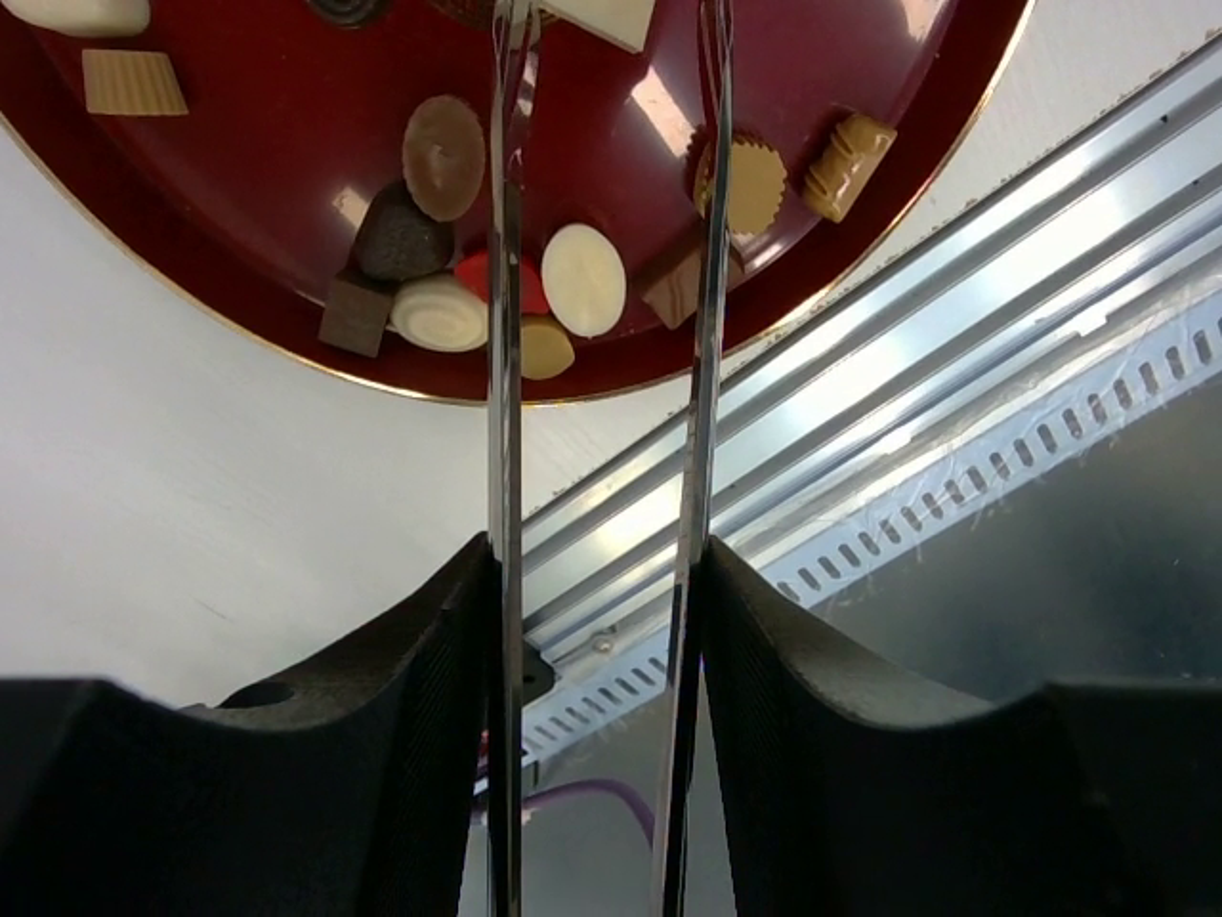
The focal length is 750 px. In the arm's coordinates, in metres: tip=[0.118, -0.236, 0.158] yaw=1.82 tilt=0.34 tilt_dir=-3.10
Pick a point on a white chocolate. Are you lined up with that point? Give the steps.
White chocolate: pixel (583, 266)
Going straight down, the gripper lands at: (571, 324)
Offset right in the image: about 0.004 m
Offset up in the image: about 0.021 m
Image right, in the arm's axes = (cos(yaw), sin(yaw)) = (cos(1.82), sin(1.82)) = (-0.247, 0.969)
Image up, in the arm's axes = (-sin(yaw), cos(yaw)) = (-0.969, -0.247)
Move = offset right * image right + offset up * image up = 0.004 * (-0.247, 0.969) + 0.021 * (-0.969, -0.247) = (-0.021, -0.001) m
New position = tip + move = (0.118, -0.236) + (-0.021, -0.001) = (0.097, -0.237) m
Distance to move = sqrt((-0.021)^2 + (-0.001)^2) = 0.021 m
Lined up (within 0.02 m)? 0.021 >= 0.02, so no
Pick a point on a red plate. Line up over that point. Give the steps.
Red plate: pixel (239, 195)
Going straight down, the gripper lands at: (571, 324)
Offset right in the image: about -0.107 m
Offset up in the image: about 0.042 m
Image right, in the arm's axes = (cos(yaw), sin(yaw)) = (cos(1.82), sin(1.82)) = (-0.247, 0.969)
Image up, in the arm's axes = (-sin(yaw), cos(yaw)) = (-0.969, -0.247)
Move = offset right * image right + offset up * image up = -0.107 * (-0.247, 0.969) + 0.042 * (-0.969, -0.247) = (-0.014, -0.114) m
New position = tip + move = (0.118, -0.236) + (-0.014, -0.114) = (0.104, -0.350) m
Distance to move = sqrt((-0.014)^2 + (-0.114)^2) = 0.115 m
Lined up already (within 0.02 m)? 0.115 >= 0.02, so no
